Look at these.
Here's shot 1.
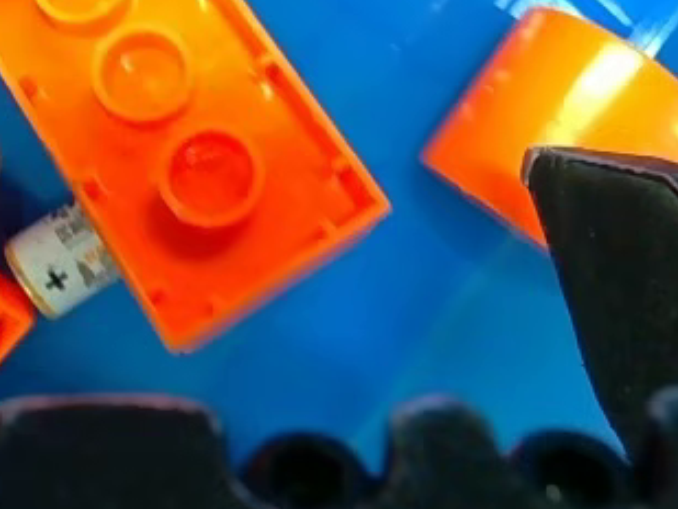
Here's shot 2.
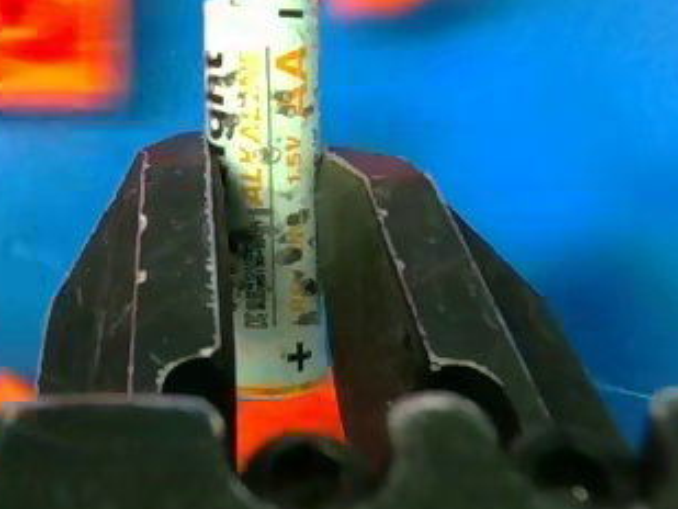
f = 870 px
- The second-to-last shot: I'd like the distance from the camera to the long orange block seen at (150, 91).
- 10.6 centimetres
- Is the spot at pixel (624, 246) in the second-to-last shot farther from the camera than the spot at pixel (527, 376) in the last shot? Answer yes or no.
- Yes
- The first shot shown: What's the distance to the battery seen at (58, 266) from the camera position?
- 11.9 centimetres
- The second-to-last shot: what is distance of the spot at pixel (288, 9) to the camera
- 13.0 centimetres
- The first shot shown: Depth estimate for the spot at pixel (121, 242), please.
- 10.3 centimetres
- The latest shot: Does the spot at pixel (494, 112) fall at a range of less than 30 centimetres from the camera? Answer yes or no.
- Yes
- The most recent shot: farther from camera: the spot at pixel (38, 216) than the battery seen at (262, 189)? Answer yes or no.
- Yes
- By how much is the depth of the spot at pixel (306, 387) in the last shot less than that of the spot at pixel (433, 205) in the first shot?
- 4.3 centimetres
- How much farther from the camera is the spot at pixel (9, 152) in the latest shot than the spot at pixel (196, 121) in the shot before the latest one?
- 5.4 centimetres
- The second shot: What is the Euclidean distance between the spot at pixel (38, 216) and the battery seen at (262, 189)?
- 7.8 centimetres
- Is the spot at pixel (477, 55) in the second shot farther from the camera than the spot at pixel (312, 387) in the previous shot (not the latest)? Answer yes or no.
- Yes
